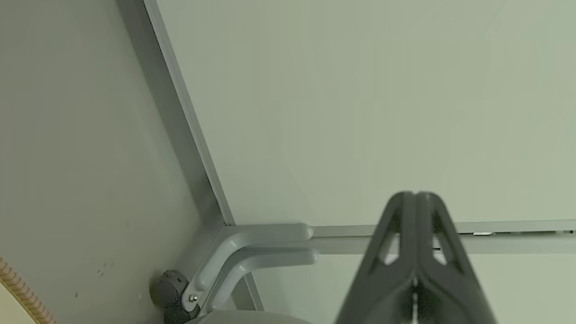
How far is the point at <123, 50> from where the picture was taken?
That's 83.0 cm.
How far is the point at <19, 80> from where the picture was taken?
That's 64.7 cm.
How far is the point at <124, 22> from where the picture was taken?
That's 83.5 cm.
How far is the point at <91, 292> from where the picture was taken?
That's 73.1 cm.
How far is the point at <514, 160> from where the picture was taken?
That's 74.1 cm.
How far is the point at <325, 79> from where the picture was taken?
That's 76.2 cm.
